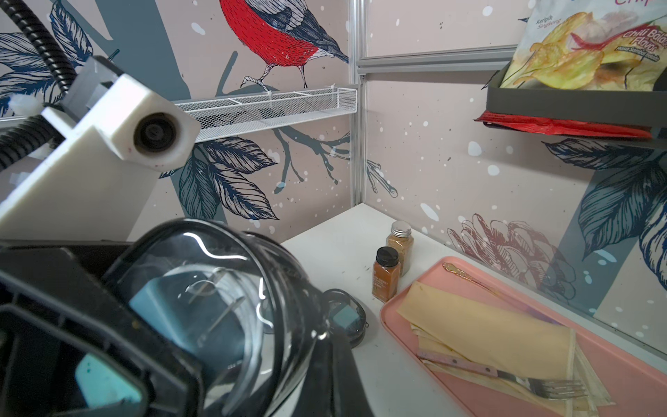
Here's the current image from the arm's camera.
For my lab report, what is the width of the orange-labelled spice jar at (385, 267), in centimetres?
approximately 5.2 centimetres
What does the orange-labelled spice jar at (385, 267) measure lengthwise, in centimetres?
approximately 11.0 centimetres
